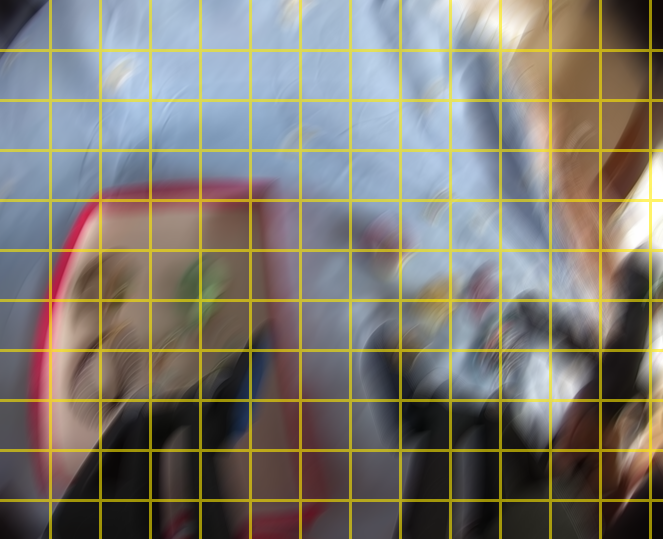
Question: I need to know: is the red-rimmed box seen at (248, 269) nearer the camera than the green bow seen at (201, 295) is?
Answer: no

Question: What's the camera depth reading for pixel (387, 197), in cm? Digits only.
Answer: 31.0

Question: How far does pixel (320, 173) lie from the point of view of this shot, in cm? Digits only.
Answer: 30.5

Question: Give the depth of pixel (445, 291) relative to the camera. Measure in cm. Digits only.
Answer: 22.6

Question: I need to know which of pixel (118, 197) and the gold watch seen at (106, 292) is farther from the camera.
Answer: pixel (118, 197)

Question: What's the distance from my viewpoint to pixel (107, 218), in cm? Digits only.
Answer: 20.4

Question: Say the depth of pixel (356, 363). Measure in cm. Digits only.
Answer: 19.3

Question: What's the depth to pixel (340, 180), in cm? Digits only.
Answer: 30.6

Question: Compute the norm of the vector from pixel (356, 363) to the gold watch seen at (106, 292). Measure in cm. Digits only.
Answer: 22.6

